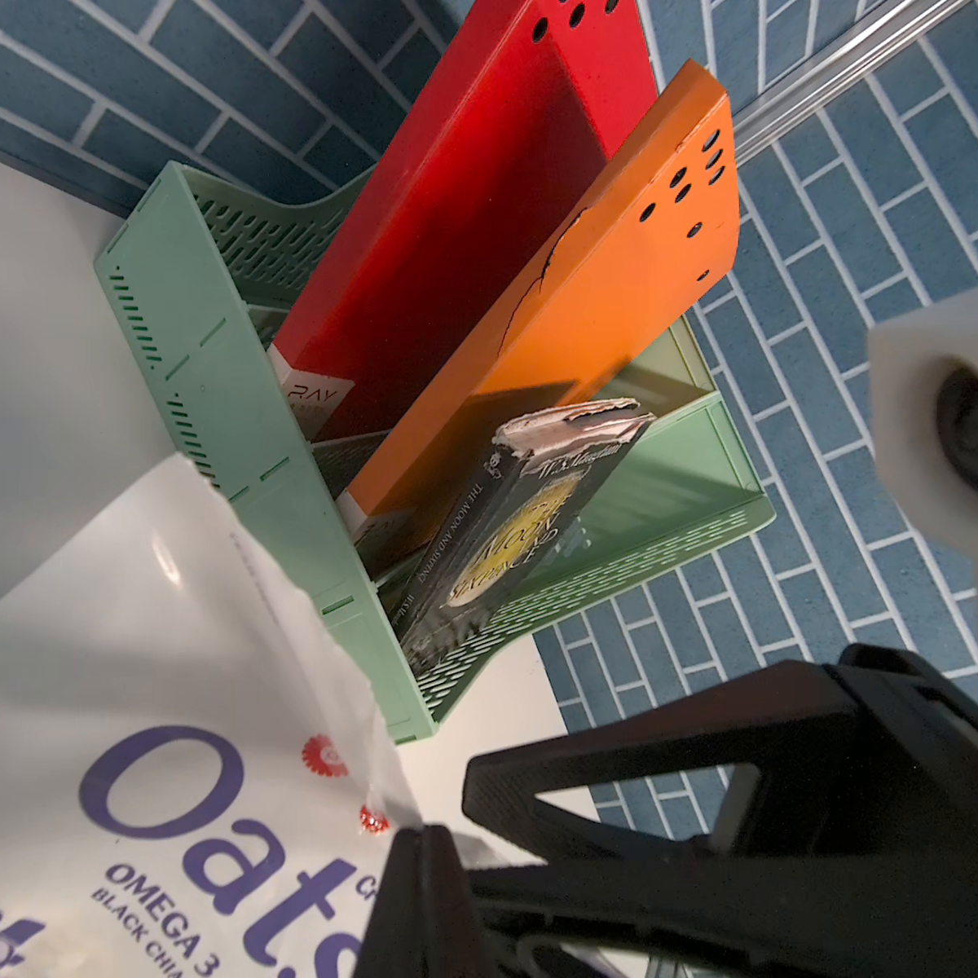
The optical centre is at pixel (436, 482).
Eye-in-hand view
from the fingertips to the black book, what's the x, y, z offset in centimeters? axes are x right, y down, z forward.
(6.0, -8.0, 15.1)
